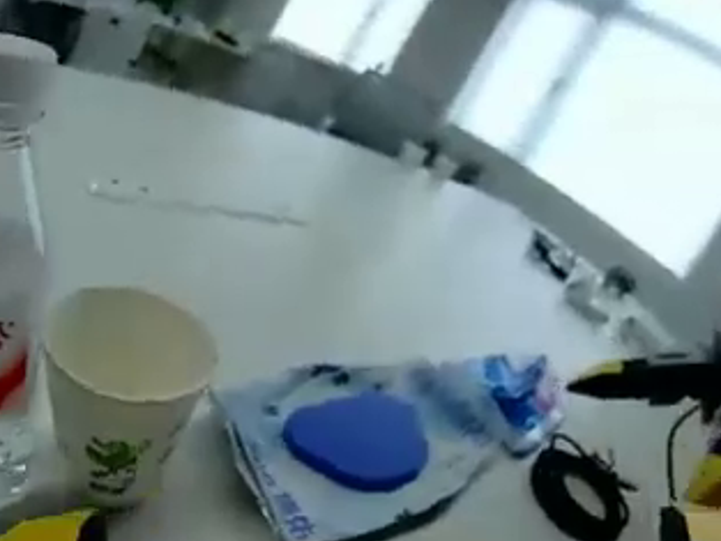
The camera sees the surface at (533, 300) at a depth of 835 millimetres.
The camera sees the surface at (491, 31) at a depth of 2761 millimetres.
The camera sees the surface at (579, 136) at a depth of 2395 millimetres.
